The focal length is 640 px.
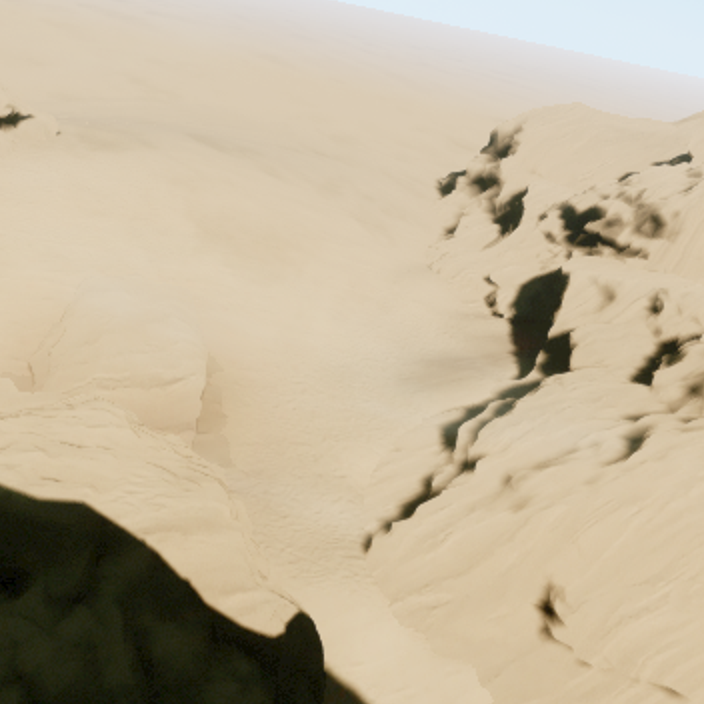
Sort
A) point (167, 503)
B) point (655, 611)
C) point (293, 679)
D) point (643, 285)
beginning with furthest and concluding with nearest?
1. point (643, 285)
2. point (655, 611)
3. point (293, 679)
4. point (167, 503)

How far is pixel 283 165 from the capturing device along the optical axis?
6796cm

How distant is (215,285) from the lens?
42040 millimetres

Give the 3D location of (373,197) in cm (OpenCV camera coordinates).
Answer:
(211, -1823, 7377)

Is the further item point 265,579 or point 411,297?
point 411,297

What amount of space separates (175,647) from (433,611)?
52.5ft

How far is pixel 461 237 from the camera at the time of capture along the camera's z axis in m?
66.8

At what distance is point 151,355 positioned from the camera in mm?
30711

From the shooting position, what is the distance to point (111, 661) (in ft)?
44.3

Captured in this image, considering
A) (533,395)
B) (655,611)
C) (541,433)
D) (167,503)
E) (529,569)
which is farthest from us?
(533,395)

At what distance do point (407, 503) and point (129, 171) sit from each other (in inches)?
1279

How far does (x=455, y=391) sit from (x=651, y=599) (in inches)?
671

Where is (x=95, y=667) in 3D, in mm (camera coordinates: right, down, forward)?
(-5330, 6377, 13276)

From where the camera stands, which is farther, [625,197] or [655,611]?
[625,197]

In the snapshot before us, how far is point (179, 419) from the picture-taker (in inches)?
1203

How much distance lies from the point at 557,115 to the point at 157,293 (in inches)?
2359

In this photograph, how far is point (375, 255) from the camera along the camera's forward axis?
57.5m

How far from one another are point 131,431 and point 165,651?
236 inches

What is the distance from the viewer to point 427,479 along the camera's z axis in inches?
1356

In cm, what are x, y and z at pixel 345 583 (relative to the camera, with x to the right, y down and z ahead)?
(-55, 963, 2881)

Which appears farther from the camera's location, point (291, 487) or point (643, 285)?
point (643, 285)

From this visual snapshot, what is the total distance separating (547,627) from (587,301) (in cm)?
2453

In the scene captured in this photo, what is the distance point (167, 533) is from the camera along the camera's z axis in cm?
1600
